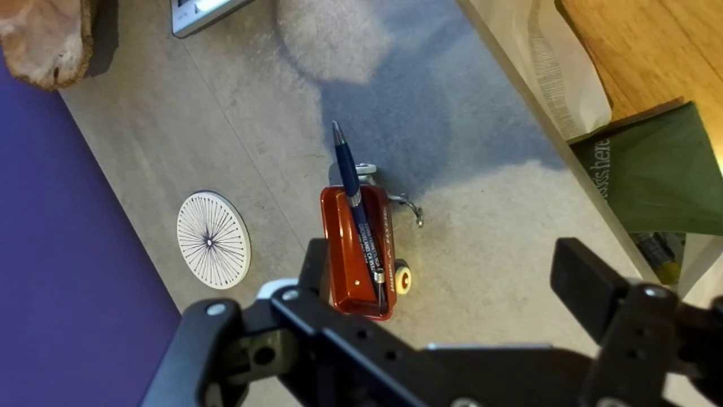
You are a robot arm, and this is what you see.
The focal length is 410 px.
How far away does the surface at (698, 231) sit from the point where this was shot in centimetres?
47.2 cm from the camera.
is the surface at (630, 225) further away than 20 cm from cam
yep
What is the distance between the camera and the red toy wagon located at (345, 255) in centimetres?
The red toy wagon located at (345, 255) sits about 31.1 cm away.
Give an estimate of the distance between the red toy wagon located at (345, 255) and the surface at (413, 190). I need it in centimetres.
That's roughly 7.1 cm.
